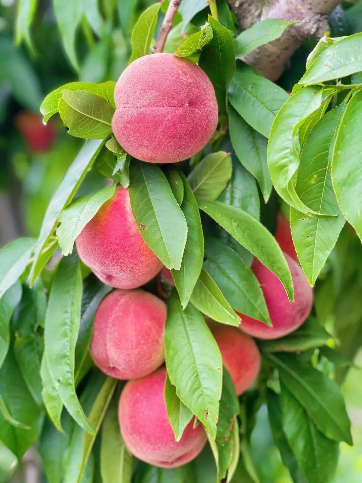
Estimate the camera's range to the dark green leaf at (x=193, y=362). Report lengths in millimeters. Roughly is fine.
Answer:
505 mm
Estimate the real-world distance between the spot at pixel (x=303, y=245) and the cluster of peaches at (x=131, y=262). Report lengths in millimeters. Roughly is fine.
Answer:
120 mm
If you stretched a string from the green leaf at (x=65, y=335) straight to the peach at (x=164, y=108), how long would it be, in millimeters? Roughly is fine.
Answer:
167 mm
please estimate depth for the spot at pixel (x=153, y=350)
Report lengths in millimeters. Roughly is fine.
Answer:
547 mm
Find the depth of the peach at (x=164, y=108). Report lengths in millimeters. Roughly is fine.
Answer:
489 mm
